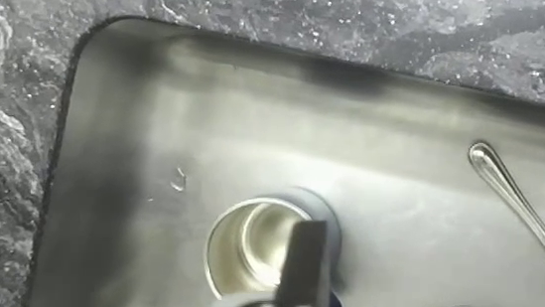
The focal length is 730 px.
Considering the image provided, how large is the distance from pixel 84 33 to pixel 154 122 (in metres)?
0.144

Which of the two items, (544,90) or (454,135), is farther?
(454,135)

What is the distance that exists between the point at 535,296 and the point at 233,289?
0.831 feet

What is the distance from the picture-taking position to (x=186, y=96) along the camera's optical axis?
2.084 ft

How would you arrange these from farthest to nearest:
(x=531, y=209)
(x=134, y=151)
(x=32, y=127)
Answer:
1. (x=134, y=151)
2. (x=531, y=209)
3. (x=32, y=127)

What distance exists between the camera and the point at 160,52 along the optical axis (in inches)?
24.01

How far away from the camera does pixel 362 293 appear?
612mm

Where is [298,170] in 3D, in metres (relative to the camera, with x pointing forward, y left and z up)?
(0.621, -0.023, -0.014)

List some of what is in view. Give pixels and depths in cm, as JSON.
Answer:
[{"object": "stainless-steel sink", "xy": [396, 126], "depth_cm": 59.8}]

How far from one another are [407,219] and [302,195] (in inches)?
3.58

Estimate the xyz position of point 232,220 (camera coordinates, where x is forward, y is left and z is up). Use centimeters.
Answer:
(61.2, 3.1, -5.5)

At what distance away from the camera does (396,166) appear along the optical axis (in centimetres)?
60.0

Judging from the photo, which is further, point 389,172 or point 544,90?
point 389,172

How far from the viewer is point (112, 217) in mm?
636

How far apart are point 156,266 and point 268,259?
9.9cm

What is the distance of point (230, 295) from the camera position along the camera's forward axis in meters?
0.622

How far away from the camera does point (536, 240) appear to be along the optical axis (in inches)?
22.59

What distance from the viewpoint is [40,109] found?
515 mm
